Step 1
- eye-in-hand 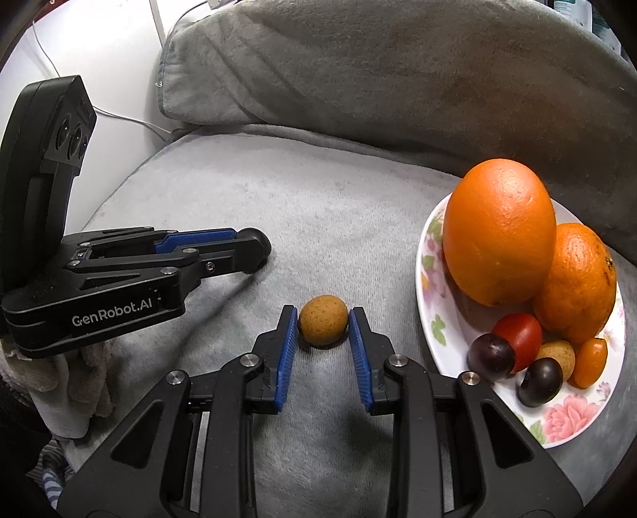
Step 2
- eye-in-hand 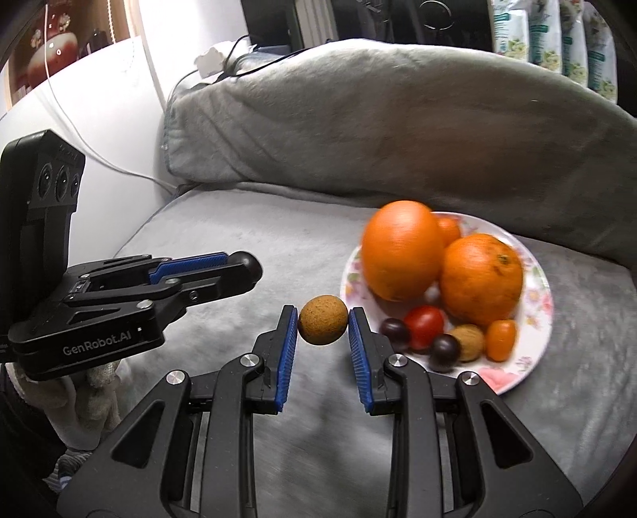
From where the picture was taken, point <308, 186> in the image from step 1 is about twenty-one centimetres away.
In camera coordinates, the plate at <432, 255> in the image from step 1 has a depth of twelve centimetres.
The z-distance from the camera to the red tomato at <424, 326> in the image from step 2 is fifteen centimetres.
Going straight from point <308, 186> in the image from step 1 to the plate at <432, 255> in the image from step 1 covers thirteen centimetres.
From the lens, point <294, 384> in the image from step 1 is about twelve centimetres away.
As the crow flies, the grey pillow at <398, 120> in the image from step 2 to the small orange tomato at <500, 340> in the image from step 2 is twenty-one centimetres.
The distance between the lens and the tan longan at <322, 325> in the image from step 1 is twelve centimetres.
